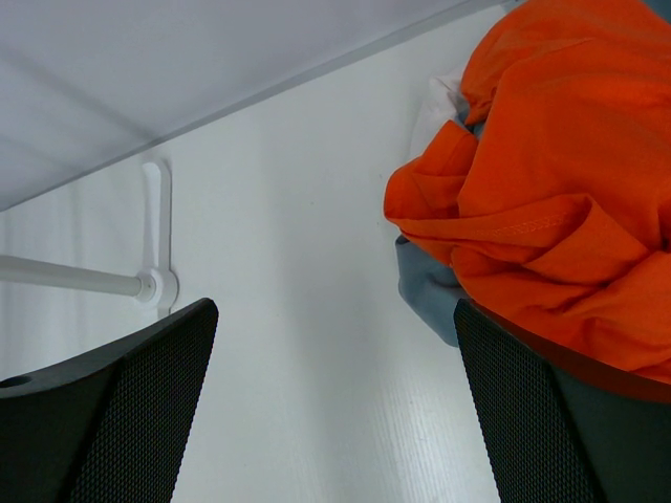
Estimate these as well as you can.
How far do the fingertips need to slide left or right to match up with the orange garment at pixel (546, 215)? -> 0.121 m right.
Ignoring left-right and up-down, how far ahead of the fingers along the approach axis is the orange garment? -> 0.086 m.
